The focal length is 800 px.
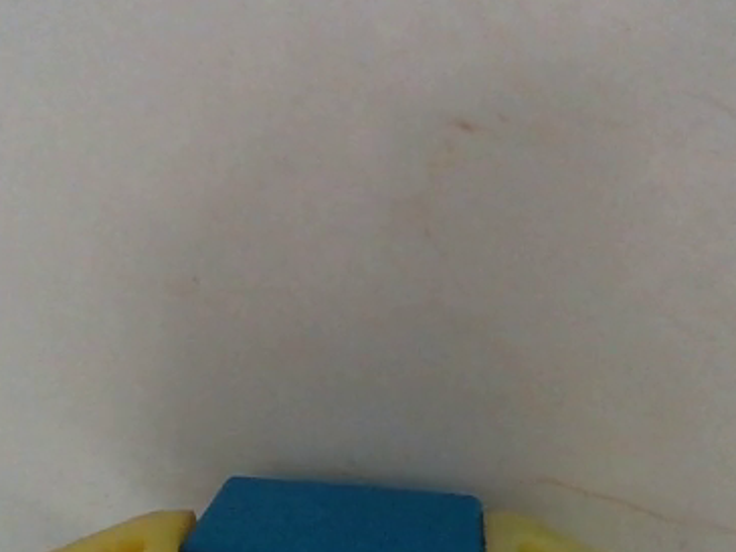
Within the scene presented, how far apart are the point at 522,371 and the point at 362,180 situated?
0.030 metres

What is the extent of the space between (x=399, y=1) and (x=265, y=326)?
4.4 centimetres

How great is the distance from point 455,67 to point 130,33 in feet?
0.136

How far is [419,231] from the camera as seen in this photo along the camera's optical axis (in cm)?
9.8

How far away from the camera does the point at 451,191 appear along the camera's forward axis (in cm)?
9.7

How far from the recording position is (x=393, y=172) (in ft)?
0.320

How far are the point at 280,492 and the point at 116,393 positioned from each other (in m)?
0.029

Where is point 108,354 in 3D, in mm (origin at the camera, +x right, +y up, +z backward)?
(-36, -11, -107)

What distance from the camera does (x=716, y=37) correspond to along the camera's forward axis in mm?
90

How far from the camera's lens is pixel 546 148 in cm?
9.4

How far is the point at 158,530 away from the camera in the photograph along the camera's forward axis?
0.084 meters

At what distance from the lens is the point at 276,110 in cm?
9.8

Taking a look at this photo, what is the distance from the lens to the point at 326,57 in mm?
97

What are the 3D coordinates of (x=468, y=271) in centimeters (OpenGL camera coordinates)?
(1.2, 0.0, -9.8)

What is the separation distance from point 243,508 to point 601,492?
0.144 feet

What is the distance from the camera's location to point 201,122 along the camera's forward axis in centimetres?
10.0

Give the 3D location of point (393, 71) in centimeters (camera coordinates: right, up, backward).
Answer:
(0.3, 2.5, -9.6)

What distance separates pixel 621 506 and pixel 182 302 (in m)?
0.061
